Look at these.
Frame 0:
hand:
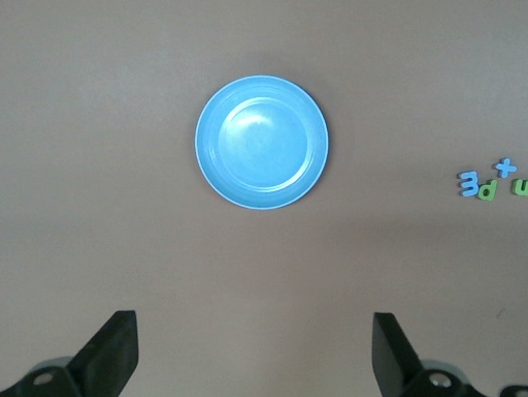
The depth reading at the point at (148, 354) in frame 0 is 0.709m.
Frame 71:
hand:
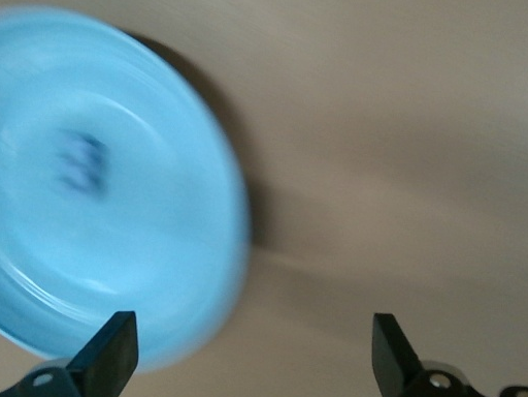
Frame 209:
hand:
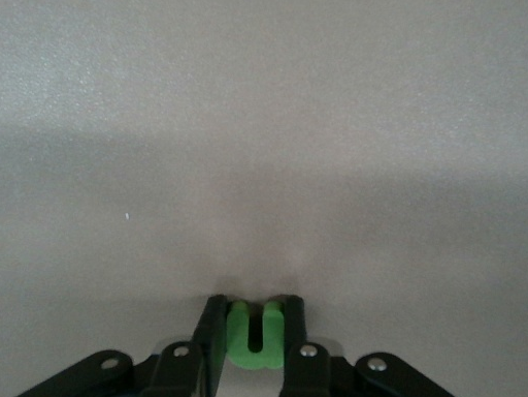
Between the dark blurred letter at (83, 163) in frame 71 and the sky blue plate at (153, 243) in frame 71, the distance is 0.058m.
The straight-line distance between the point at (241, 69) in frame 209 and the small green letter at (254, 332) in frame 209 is 0.100m.
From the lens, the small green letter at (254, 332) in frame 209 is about 0.157m away.
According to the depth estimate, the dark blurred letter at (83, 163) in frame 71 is 0.218m from the camera.
